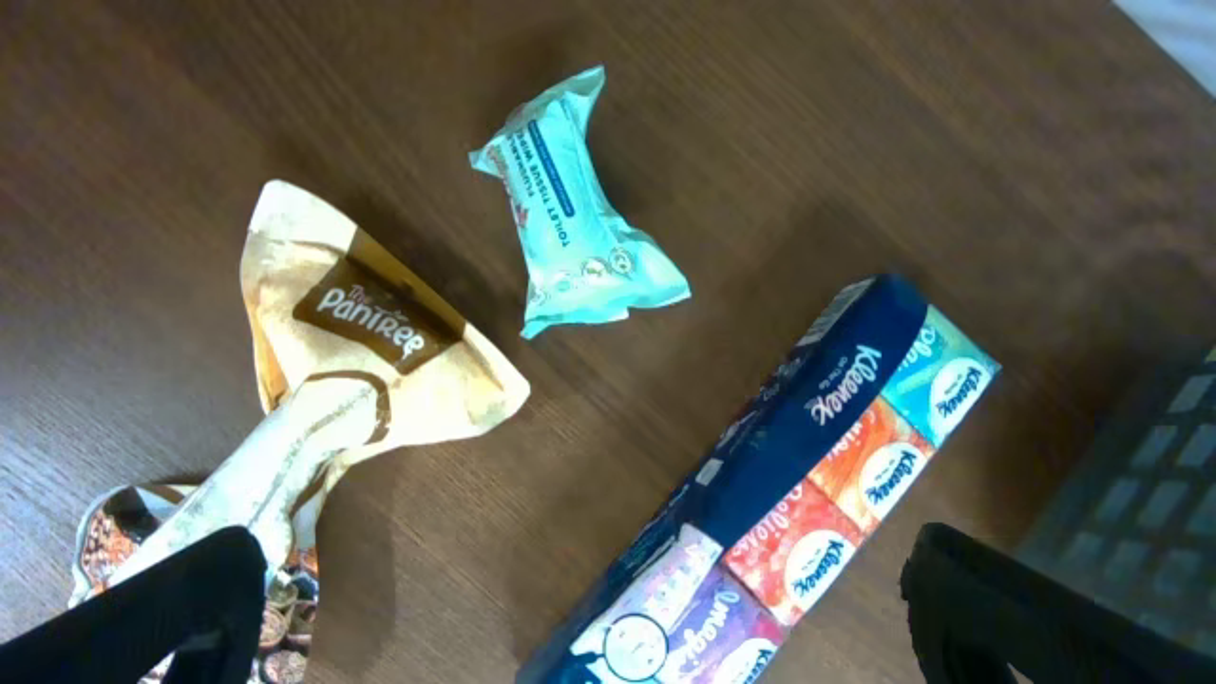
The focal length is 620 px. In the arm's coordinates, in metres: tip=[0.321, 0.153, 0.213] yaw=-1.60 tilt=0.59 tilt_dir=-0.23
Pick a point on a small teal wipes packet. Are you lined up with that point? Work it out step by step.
Small teal wipes packet: at (601, 272)
Going straight down, the gripper lands at: (548, 460)
Error right in the picture ≈ 0.020 m
Error up in the picture ≈ 0.089 m
Picture right, in the arm's axes = (cos(yaw), sin(yaw)) = (cos(-1.60), sin(-1.60)) = (-0.029, -1.000)
Picture up, in the arm's axes = (-sin(yaw), cos(yaw)) = (1.000, -0.029)
Move = error right × picture right + error up × picture up = 0.020 × (-0.029, -1.000) + 0.089 × (1.000, -0.029) = (0.088, -0.023) m
Goal = tip + move = (0.321, 0.153) + (0.088, -0.023) = (0.409, 0.130) m
Distance to move = √(0.088² + (-0.023)²) = 0.091 m
Lined up (within 0.02 m)? 0.091 ≥ 0.02, so no
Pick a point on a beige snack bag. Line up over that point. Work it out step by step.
Beige snack bag: at (386, 379)
Going straight down, the gripper lands at: (548, 460)
Error right in the picture ≈ -0.073 m
Error up in the picture ≈ 0.039 m
Picture right, in the arm's axes = (cos(yaw), sin(yaw)) = (cos(-1.60), sin(-1.60)) = (-0.029, -1.000)
Picture up, in the arm's axes = (-sin(yaw), cos(yaw)) = (1.000, -0.029)
Move = error right × picture right + error up × picture up = -0.073 × (-0.029, -1.000) + 0.039 × (1.000, -0.029) = (0.041, 0.072) m
Goal = tip + move = (0.321, 0.153) + (0.041, 0.072) = (0.362, 0.225) m
Distance to move = √(0.041² + 0.072²) = 0.083 m
Lined up before the move (within 0.02 m)? 0.083 ≥ 0.02, so no
